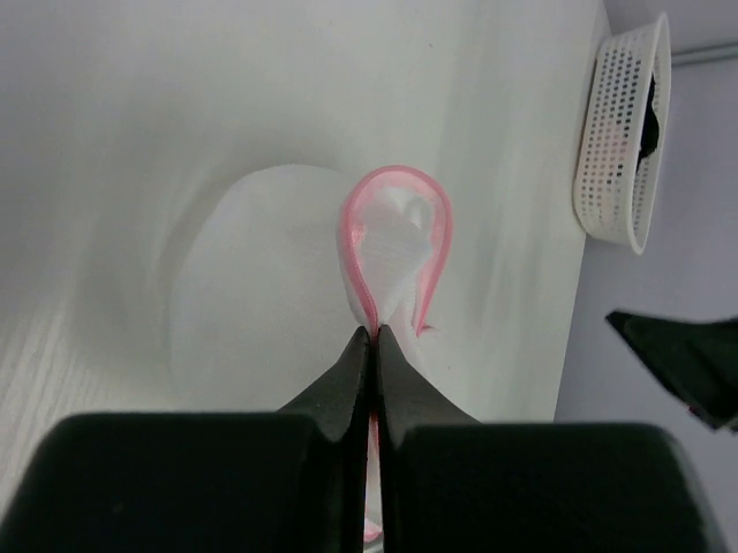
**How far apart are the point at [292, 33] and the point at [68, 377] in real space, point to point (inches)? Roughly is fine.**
8 inches

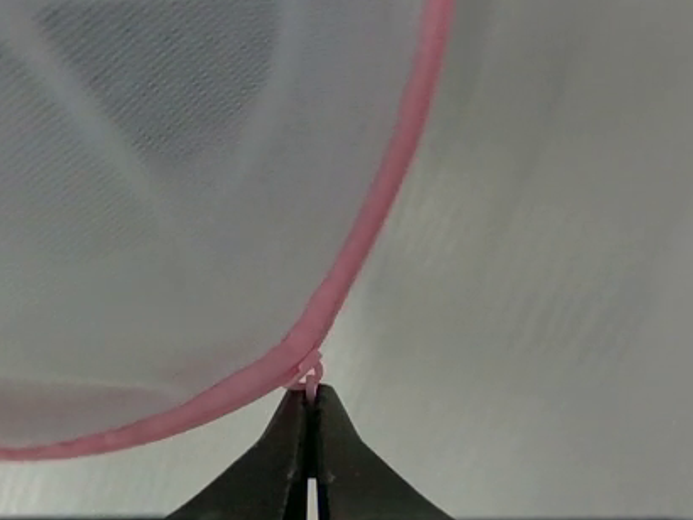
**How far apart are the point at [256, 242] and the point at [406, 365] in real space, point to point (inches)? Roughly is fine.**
2 inches

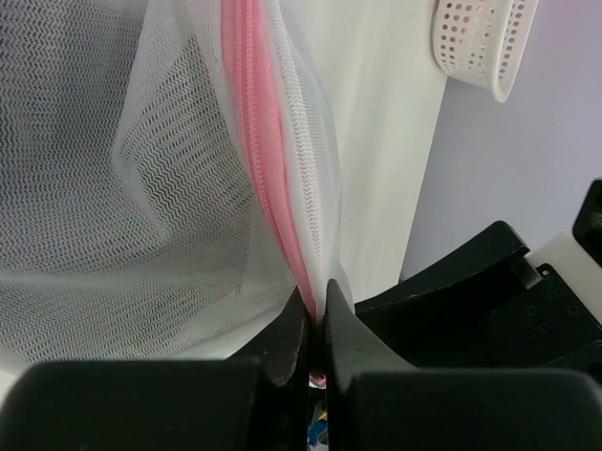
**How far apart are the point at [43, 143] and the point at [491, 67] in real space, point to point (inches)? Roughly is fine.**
18 inches

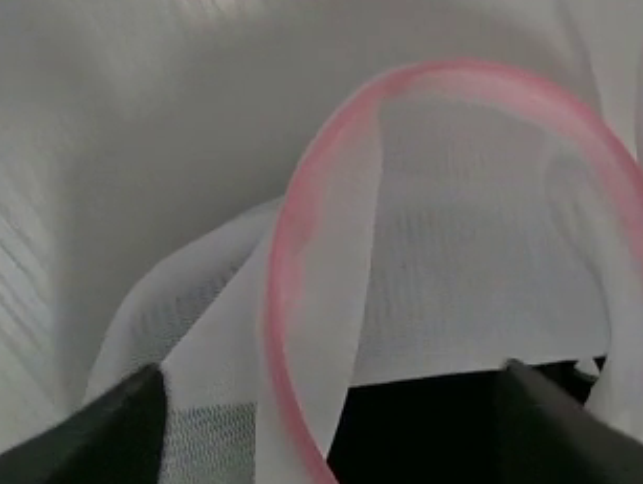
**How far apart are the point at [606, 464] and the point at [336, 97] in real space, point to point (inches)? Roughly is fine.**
6 inches

